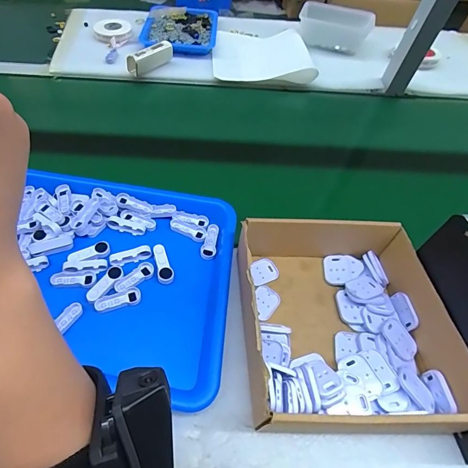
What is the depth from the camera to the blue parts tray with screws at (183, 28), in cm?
80.9
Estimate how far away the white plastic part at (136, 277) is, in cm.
40.5
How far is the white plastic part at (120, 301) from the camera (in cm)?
38.4
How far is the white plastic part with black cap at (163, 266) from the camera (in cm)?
41.5
